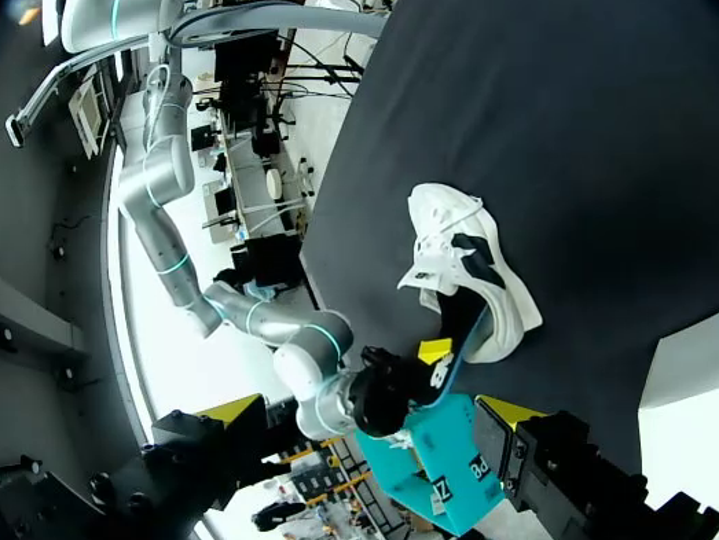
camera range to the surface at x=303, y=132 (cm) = 286.1
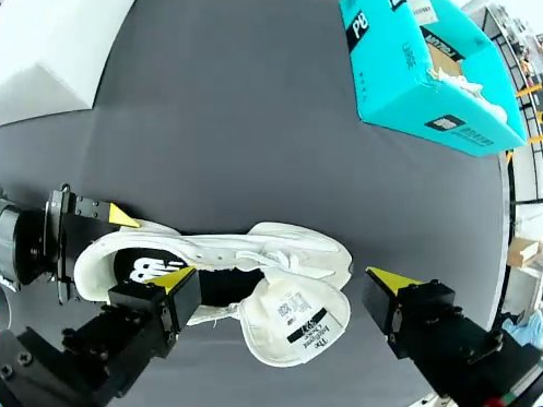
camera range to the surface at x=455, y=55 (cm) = 36.8
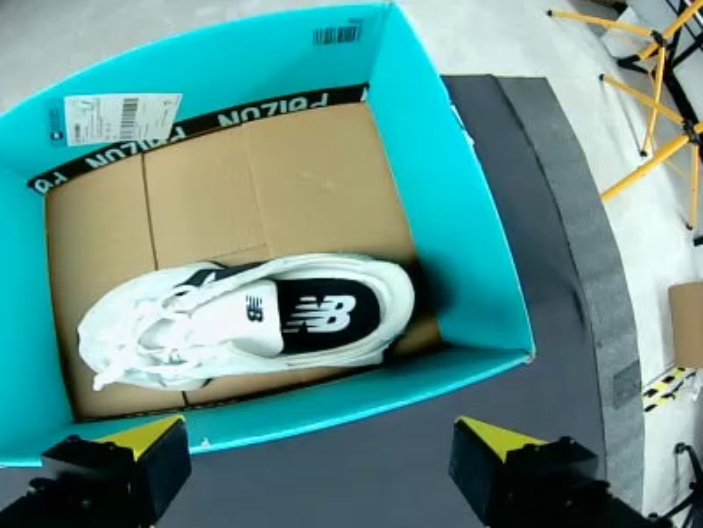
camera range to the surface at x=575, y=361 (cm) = 36.7
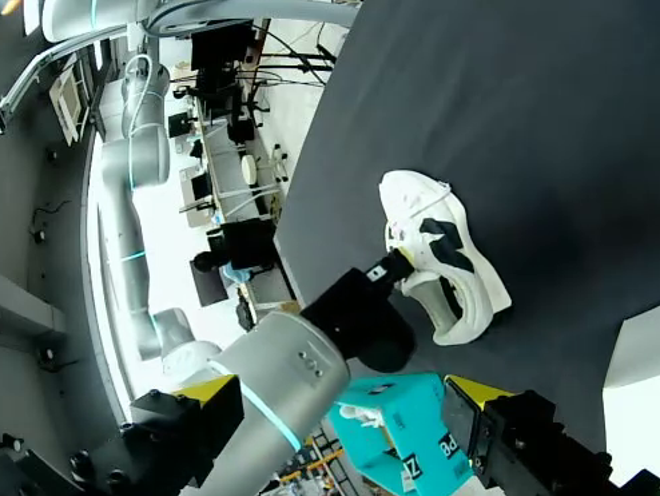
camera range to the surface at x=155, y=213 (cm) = 343.1
